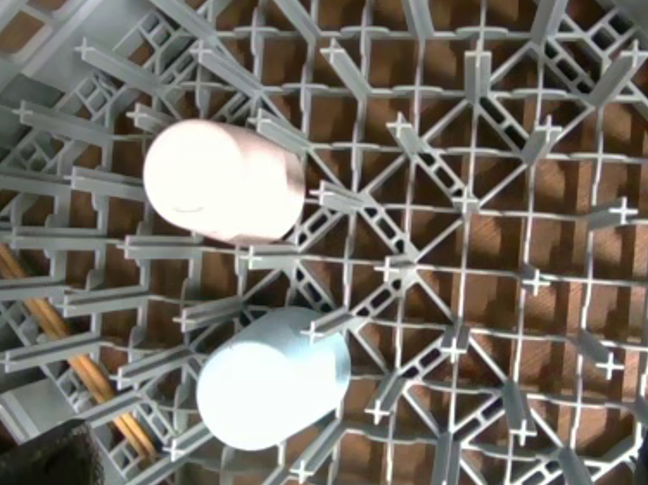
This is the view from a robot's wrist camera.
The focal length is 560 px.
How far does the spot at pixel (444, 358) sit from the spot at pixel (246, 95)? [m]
0.224 meters

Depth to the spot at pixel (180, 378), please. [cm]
Around 41.0 centimeters.

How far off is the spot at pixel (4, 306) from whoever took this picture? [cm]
Roughly 42.9 centimeters from the viewpoint.

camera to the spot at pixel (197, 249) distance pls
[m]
The spot at pixel (197, 249) sits about 0.402 meters away.

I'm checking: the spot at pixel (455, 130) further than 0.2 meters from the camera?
Yep

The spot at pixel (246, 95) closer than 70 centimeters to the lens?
Yep

